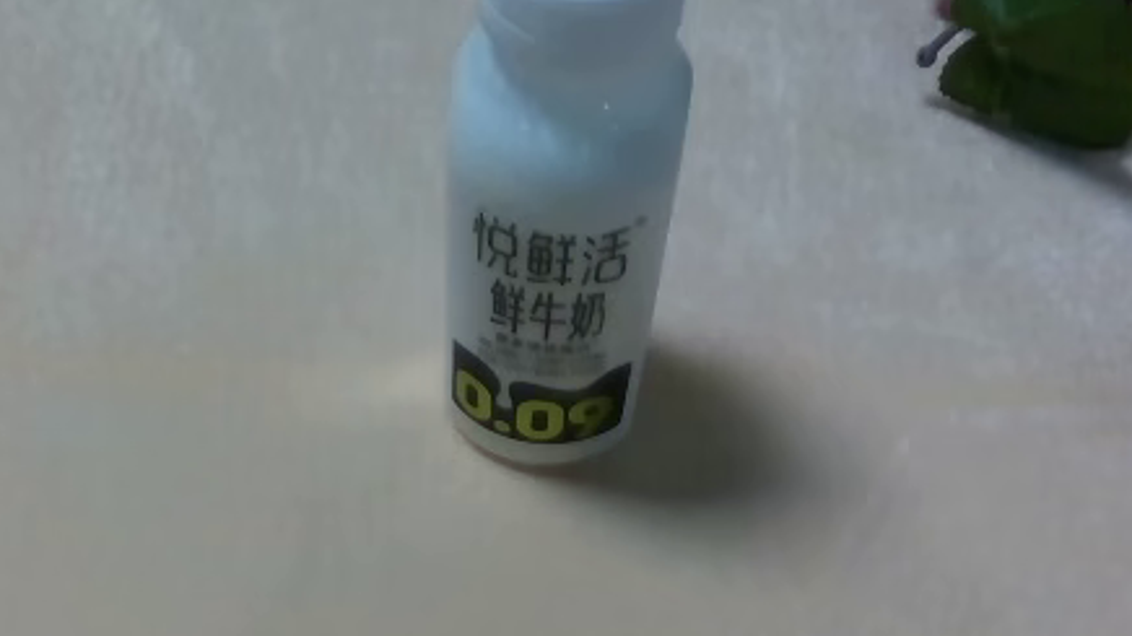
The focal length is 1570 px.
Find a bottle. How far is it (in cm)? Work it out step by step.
Pixel: (569, 221)
Endpoints: (448, 162), (676, 181)
Apparent span = sqrt((676 - 448)^2 + (181 - 162)^2) = 229 px
Actual span: about 4.8 cm
Depth = focal length * actual span / apparent span = 1570 * 4.8 / 229 = 32.9 cm
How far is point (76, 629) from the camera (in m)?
0.38
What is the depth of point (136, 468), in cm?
40.5
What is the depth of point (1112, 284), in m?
0.43
